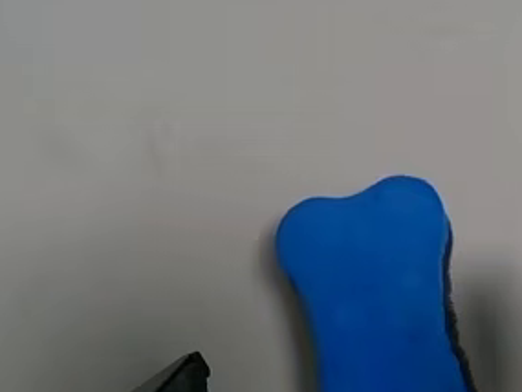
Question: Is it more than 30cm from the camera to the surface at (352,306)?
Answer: No.

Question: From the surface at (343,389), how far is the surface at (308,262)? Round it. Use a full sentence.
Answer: The distance of the surface at (343,389) from the surface at (308,262) is about 3cm.

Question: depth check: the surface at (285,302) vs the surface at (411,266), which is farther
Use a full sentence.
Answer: Of the surface at (285,302) and the surface at (411,266), the one with the larger depth is the surface at (285,302).

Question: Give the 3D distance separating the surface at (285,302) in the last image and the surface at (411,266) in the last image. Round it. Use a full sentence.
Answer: Taking depth into account, the surface at (285,302) in the last image and the surface at (411,266) in the last image are 4cm apart.

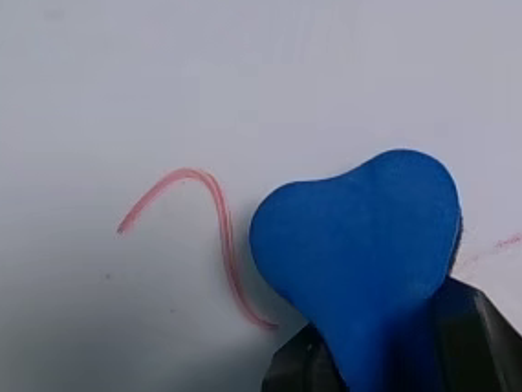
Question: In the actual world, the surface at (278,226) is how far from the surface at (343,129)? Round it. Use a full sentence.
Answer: The straight-line distance between the surface at (278,226) and the surface at (343,129) is 3cm.

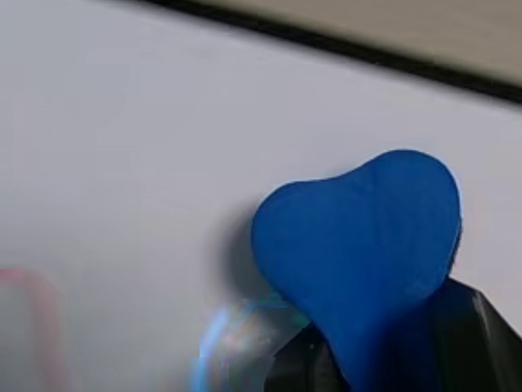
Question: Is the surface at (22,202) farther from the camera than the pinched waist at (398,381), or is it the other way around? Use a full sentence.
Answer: Between the surface at (22,202) and the pinched waist at (398,381), the more distant from the lens is the surface at (22,202).

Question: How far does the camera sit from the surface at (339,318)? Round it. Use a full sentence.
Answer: The range from the camera to the surface at (339,318) is 12cm.

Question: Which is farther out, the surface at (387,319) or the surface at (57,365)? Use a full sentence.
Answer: Given the surface at (387,319) and the surface at (57,365), the farther one from the lens is the surface at (57,365).

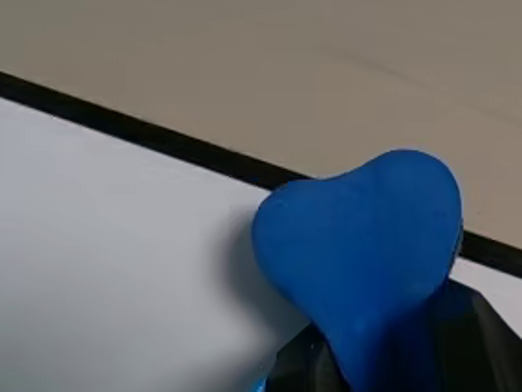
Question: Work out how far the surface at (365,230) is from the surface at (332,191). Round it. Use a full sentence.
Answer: The surface at (332,191) lies at a distance from the surface at (365,230) of about 1cm.

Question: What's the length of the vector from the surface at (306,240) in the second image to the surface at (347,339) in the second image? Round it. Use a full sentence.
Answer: The straight-line distance between the surface at (306,240) in the second image and the surface at (347,339) in the second image is 2cm.

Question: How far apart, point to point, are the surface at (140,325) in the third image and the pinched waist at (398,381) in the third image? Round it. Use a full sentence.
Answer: Between the surface at (140,325) in the third image and the pinched waist at (398,381) in the third image, the distance is 7cm.

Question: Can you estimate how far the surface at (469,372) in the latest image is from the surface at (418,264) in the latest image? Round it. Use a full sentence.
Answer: distance from the surface at (418,264) in the latest image to the surface at (469,372) in the latest image is roughly 3cm

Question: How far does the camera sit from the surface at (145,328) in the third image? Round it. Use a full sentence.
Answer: The z-distance from the camera to the surface at (145,328) in the third image is 16cm.

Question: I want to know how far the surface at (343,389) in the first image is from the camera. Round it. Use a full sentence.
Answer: The distance between the camera and the surface at (343,389) in the first image comes out to 15cm.

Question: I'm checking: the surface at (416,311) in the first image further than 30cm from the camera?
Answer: No.

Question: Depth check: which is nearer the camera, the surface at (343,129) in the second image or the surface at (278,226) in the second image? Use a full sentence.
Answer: Between the surface at (278,226) in the second image and the surface at (343,129) in the second image, the nearer to the camera turns out to be the surface at (278,226) in the second image.

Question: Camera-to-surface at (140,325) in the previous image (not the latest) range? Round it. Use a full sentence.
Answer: Measured from the camera, the surface at (140,325) in the previous image (not the latest) is 16cm away.

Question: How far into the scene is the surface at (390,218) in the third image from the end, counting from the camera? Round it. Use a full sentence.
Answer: Seen from the camera, the surface at (390,218) in the third image from the end lies at a depth of 13cm.

